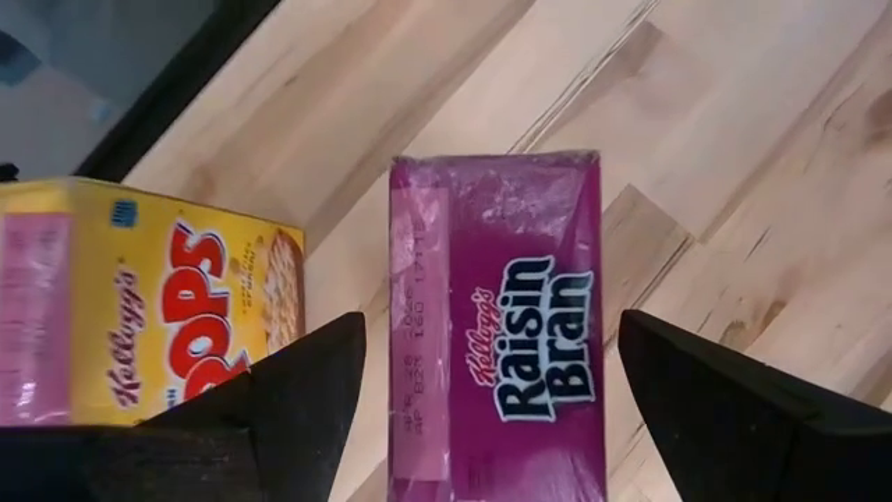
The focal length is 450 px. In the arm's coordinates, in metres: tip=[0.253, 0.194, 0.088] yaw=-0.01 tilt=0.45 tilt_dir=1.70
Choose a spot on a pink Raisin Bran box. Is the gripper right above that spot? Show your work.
Pink Raisin Bran box: pixel (496, 385)
Going straight down, the gripper lands at: (499, 329)
Gap right in the picture: about -0.001 m
Gap up in the picture: about -0.008 m
Picture right, in the arm's axes = (cos(yaw), sin(yaw)) = (cos(-0.01), sin(-0.01)) = (1.000, -0.010)
Picture up, in the arm's axes = (-sin(yaw), cos(yaw)) = (0.010, 1.000)
Move = gap right * picture right + gap up * picture up = -0.001 * (1.000, -0.010) + (-0.008) * (0.010, 1.000) = (-0.001, -0.008) m
New position = tip + move = (0.253, 0.194) + (-0.001, -0.008) = (0.252, 0.186) m
Length of the move = sqrt((-0.001)^2 + (-0.008)^2) = 0.008 m
Lined up (within 0.02 m)? 0.008 < 0.02, so yes
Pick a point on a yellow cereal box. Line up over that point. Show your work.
Yellow cereal box: pixel (154, 280)
Going straight down, the gripper lands at: (499, 329)
Gap right in the picture: about -0.090 m
Gap up in the picture: about 0.011 m
Picture right, in the arm's axes = (cos(yaw), sin(yaw)) = (cos(-0.01), sin(-0.01)) = (1.000, -0.010)
Picture up, in the arm's axes = (-sin(yaw), cos(yaw)) = (0.010, 1.000)
Move = gap right * picture right + gap up * picture up = -0.090 * (1.000, -0.010) + 0.011 * (0.010, 1.000) = (-0.090, 0.012) m
New position = tip + move = (0.253, 0.194) + (-0.090, 0.012) = (0.163, 0.206) m
Length of the move = sqrt((-0.090)^2 + 0.012^2) = 0.091 m
Lined up to begin with (within 0.02 m)? 0.091 >= 0.02, so no
